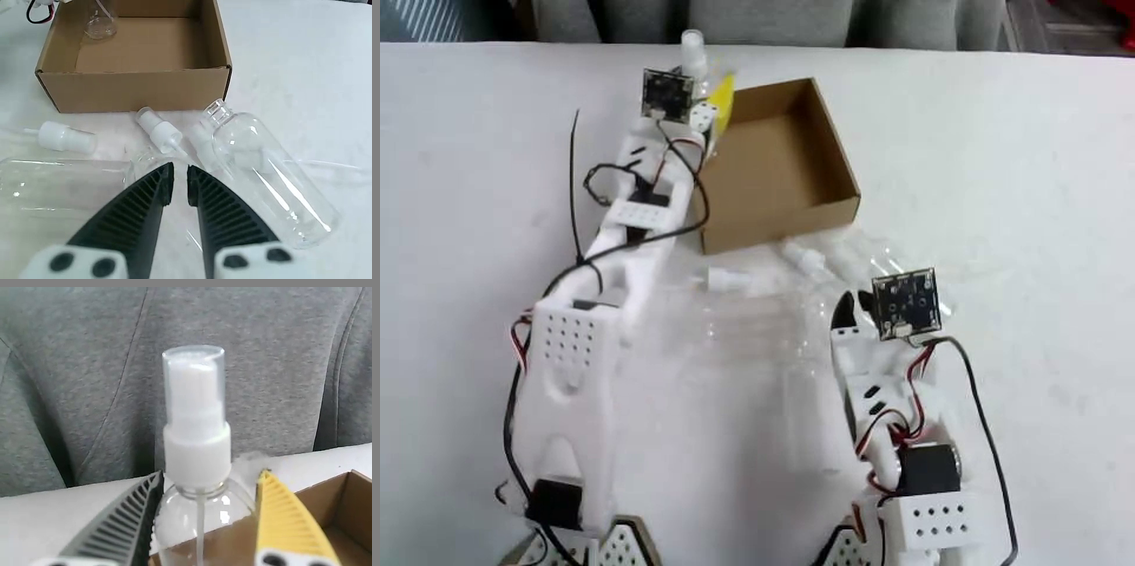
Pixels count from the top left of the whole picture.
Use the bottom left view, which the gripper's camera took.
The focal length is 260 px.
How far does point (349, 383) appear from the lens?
11.76 inches

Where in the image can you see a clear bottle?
(198,517)

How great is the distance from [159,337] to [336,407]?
0.225 metres

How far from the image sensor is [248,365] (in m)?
0.244

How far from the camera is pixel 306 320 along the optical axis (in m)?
0.232

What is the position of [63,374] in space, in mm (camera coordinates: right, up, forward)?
(-120, 52, 257)

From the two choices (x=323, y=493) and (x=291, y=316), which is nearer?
(x=323, y=493)

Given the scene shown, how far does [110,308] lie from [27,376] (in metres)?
0.118

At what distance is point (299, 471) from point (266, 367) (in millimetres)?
108

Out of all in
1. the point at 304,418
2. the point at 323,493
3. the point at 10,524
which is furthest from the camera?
the point at 304,418

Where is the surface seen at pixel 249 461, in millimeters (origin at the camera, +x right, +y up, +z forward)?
(68, -37, 281)

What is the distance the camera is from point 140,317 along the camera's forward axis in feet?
0.736

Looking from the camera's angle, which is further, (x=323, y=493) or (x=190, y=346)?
(x=190, y=346)

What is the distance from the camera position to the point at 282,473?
0.262 meters

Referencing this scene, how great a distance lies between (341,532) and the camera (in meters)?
0.197

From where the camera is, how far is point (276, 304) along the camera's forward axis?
0.223m

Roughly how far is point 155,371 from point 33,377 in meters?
0.126

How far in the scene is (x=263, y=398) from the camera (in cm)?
26.3
